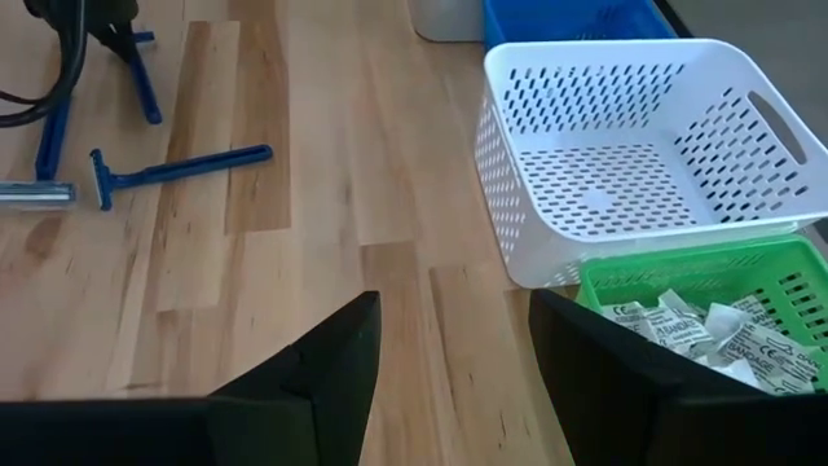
How far the fingers are from the white basket at <637, 162>? In m, please. Roughly is fine.
0.30 metres

In camera terms, does the TCP go up or down to point at the blue bin at <522, 20>?
up

Give me the fingertip distance to the green basket at <771, 269>. In m, please. Roughly is fine.
0.26 metres

How far ahead of the fingertips is the blue bin at <522, 20>, measured along the gripper's pointing direction? In m, please. Roughly is fine.
0.32 metres

Looking at the gripper, is the blue bin at <522, 20> off to its left or its right?
right

